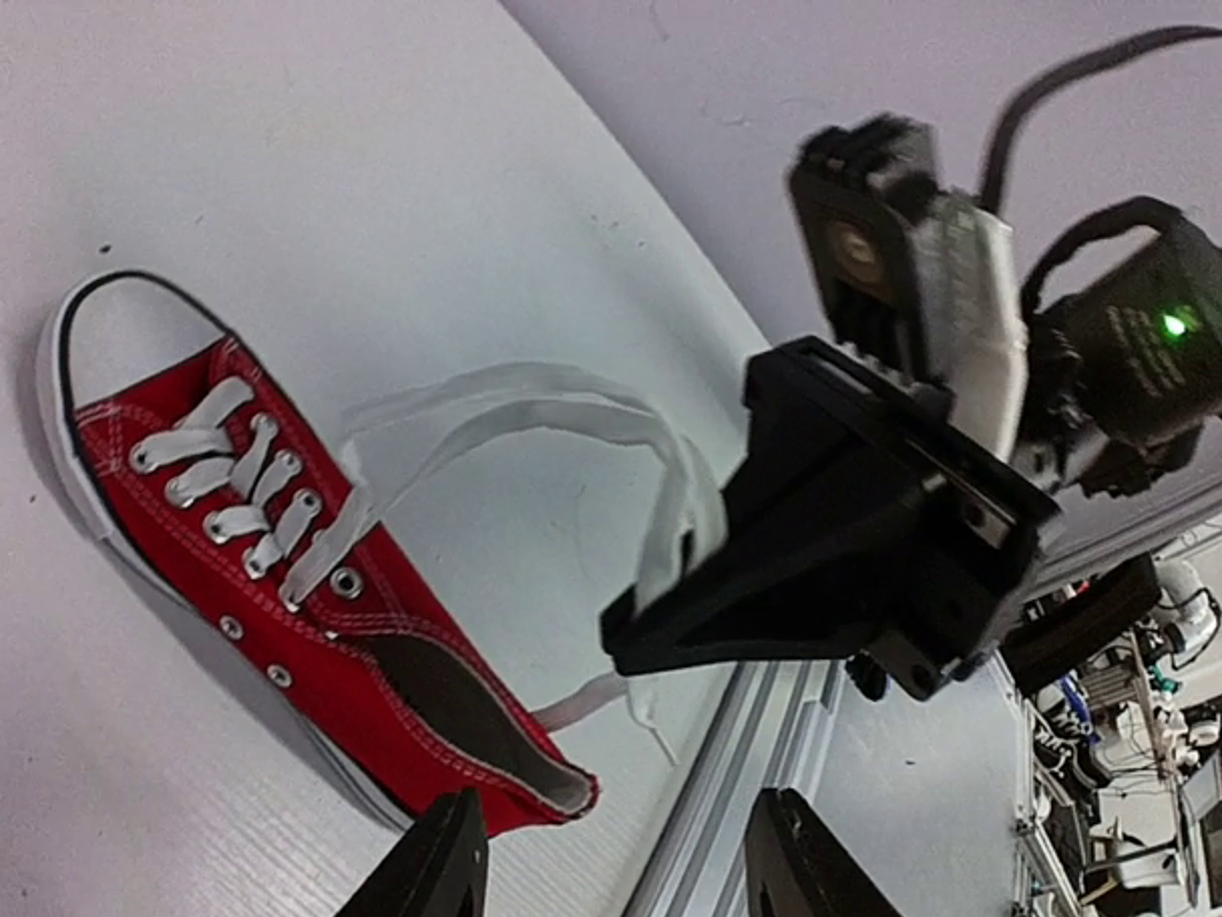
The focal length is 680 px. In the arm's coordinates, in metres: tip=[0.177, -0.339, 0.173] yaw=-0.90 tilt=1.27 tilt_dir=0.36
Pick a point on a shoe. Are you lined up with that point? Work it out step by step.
Shoe: pixel (193, 467)
Where the gripper would land, going straight down: (276, 851)
Gap right in the picture ≈ -0.071 m
Gap up in the picture ≈ 0.095 m
Picture right, in the arm's axes = (cos(yaw), sin(yaw)) = (cos(-0.90), sin(-0.90)) = (0.622, -0.783)
Picture up, in the arm's axes = (-sin(yaw), cos(yaw)) = (0.783, 0.622)
Move = gap right × picture right + gap up × picture up = -0.071 × (0.622, -0.783) + 0.095 × (0.783, 0.622) = (0.030, 0.115) m
New position = tip + move = (0.177, -0.339) + (0.030, 0.115) = (0.207, -0.224) m
Distance to move = √(0.030² + 0.115²) = 0.119 m
Lined up (within 0.02 m)? 0.119 ≥ 0.02, so no
